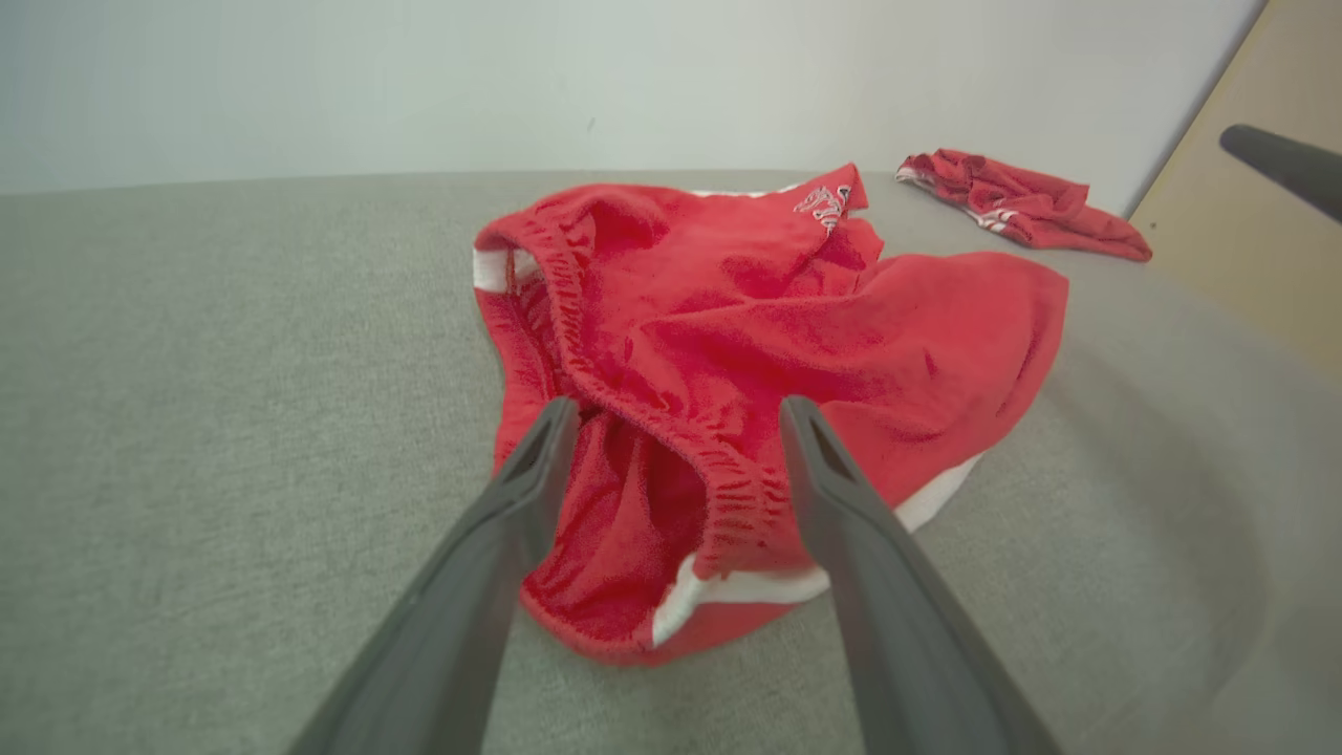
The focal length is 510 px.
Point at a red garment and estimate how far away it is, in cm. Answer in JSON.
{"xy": [1022, 202], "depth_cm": 43.9}
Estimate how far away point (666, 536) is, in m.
0.158
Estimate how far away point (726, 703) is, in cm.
14.1
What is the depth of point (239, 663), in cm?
12.6
